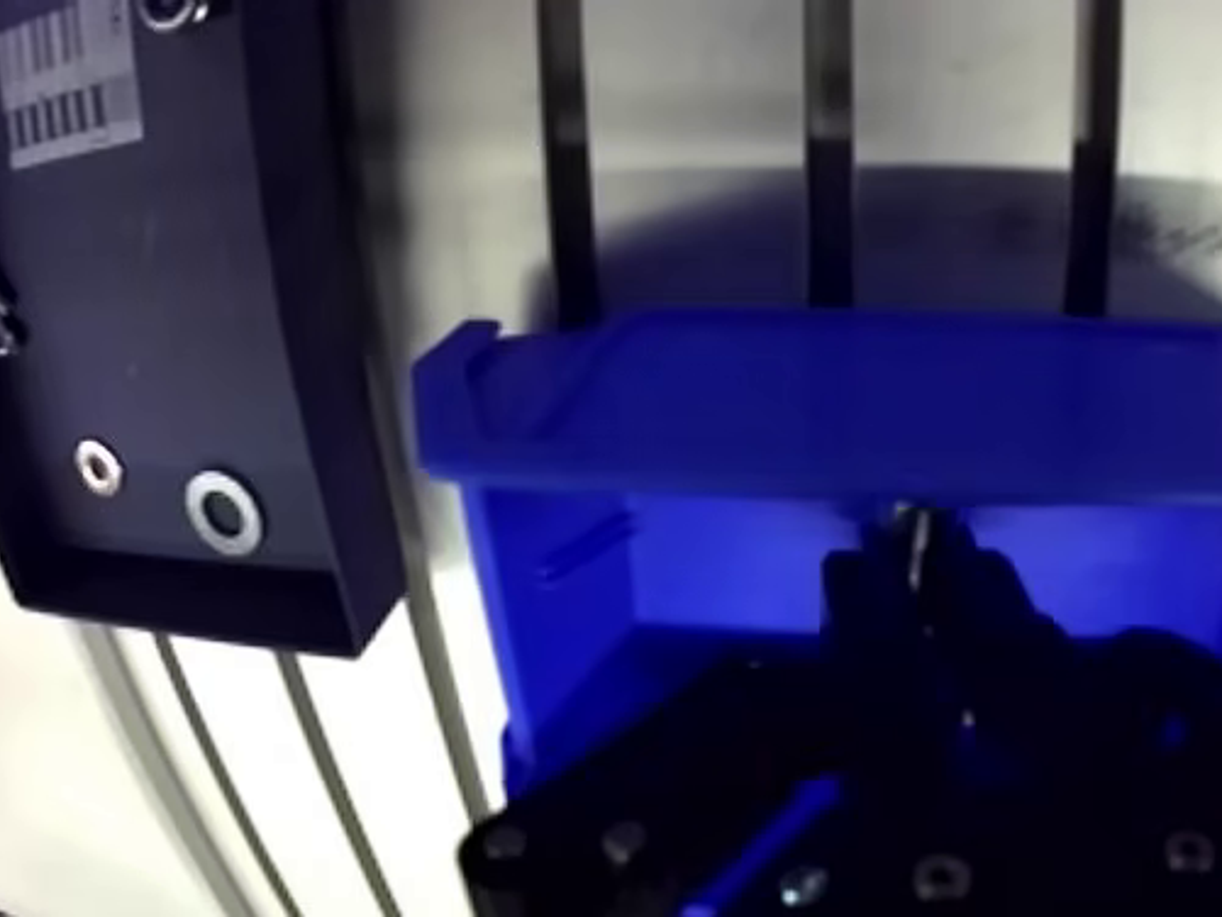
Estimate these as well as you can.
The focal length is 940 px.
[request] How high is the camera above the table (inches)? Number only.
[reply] 6.9
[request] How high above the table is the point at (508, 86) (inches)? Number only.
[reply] 0.0
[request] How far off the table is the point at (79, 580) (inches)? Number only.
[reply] 0.8
